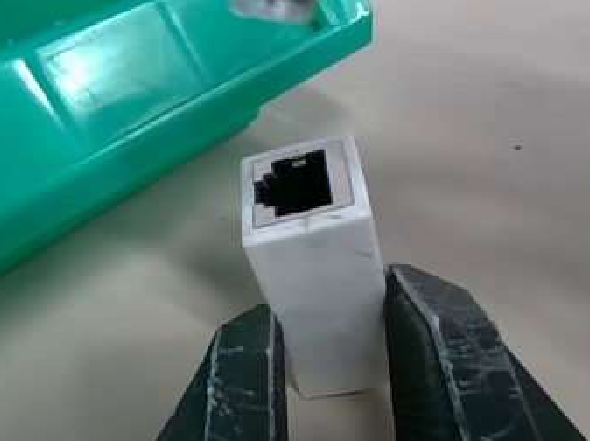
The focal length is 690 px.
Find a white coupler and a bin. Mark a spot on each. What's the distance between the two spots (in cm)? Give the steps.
White coupler: pixel (310, 256), depth ≈ 9.0 cm
Bin: pixel (63, 119), depth ≈ 11.6 cm
Difference across the image ≈ 4.7 cm
Depth difference = 11.6 - 9.0 = 2.6 cm
Straight-line distance = √(difference across the image² + depth difference²) = √(4.7² + 2.6²) = 5.4 cm
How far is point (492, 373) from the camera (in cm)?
7.0
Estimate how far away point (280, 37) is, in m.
0.142
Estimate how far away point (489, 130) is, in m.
0.164
